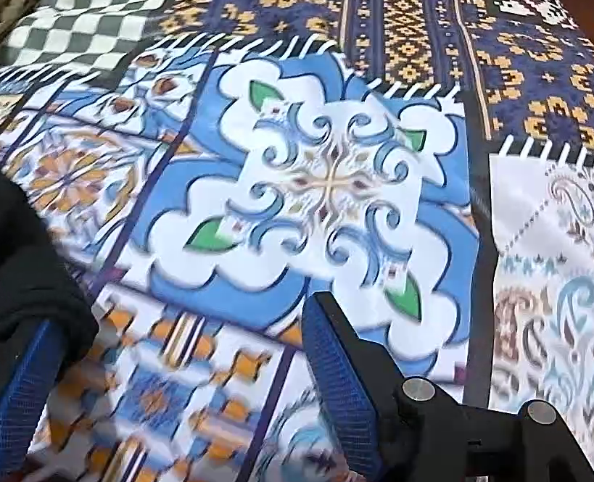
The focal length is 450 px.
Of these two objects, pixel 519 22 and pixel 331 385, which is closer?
pixel 331 385

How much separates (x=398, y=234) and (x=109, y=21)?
195 millimetres

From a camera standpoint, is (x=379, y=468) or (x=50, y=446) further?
(x=50, y=446)

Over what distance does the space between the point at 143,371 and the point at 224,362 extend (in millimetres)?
26

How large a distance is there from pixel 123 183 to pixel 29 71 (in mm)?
105

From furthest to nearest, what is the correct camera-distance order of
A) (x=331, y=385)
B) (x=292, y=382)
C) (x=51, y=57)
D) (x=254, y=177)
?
(x=51, y=57)
(x=254, y=177)
(x=292, y=382)
(x=331, y=385)

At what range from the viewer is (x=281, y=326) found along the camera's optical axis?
0.150 meters

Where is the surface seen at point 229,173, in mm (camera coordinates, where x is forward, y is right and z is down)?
(176, -27, -27)

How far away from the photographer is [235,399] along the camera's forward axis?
0.437 ft

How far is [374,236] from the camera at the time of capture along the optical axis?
0.551 feet

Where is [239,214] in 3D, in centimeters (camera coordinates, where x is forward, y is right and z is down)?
(16.8, -2.2, -1.0)

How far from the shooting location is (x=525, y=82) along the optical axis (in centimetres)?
20.0

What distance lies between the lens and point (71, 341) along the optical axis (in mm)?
110

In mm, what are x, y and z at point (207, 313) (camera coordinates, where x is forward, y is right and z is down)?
(145, -29, 24)

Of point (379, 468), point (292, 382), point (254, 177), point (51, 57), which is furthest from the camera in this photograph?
point (51, 57)

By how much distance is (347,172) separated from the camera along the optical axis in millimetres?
178

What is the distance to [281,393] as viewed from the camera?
0.139 metres

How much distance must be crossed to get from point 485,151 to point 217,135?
11.9cm

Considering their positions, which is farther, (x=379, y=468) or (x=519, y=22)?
(x=519, y=22)

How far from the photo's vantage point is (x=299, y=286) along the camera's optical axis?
158 millimetres

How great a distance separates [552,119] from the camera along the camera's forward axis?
7.37 inches

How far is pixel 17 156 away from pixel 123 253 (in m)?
0.072

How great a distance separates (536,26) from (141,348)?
28.4 cm
